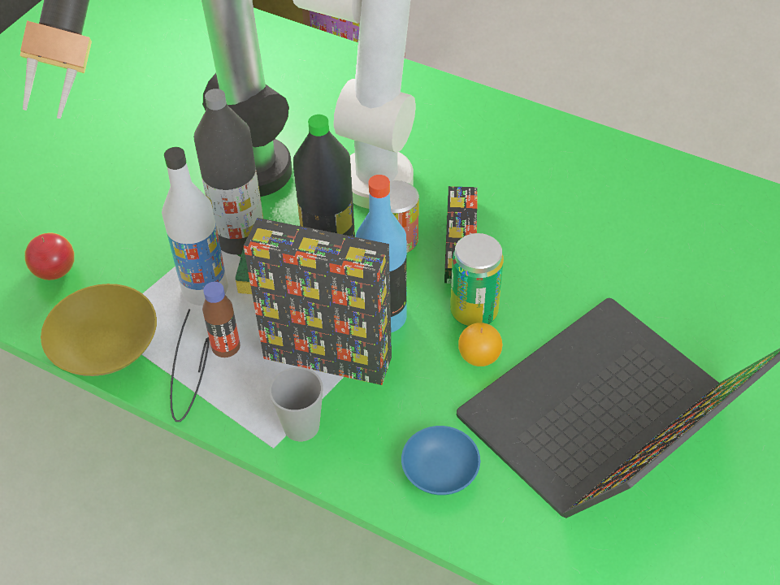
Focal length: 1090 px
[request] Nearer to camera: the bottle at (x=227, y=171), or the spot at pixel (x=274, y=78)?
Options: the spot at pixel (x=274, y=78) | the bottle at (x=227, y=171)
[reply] the bottle at (x=227, y=171)
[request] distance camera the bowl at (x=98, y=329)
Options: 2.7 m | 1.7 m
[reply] 1.7 m
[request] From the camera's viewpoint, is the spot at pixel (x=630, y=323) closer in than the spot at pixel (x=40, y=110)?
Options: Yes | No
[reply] Yes
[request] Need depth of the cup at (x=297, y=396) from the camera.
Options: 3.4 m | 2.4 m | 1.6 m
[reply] 1.6 m
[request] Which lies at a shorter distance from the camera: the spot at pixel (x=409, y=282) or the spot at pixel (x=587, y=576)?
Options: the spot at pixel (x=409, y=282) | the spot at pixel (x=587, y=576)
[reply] the spot at pixel (x=587, y=576)
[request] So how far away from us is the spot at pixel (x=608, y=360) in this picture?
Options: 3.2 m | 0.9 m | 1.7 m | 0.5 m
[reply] 1.7 m
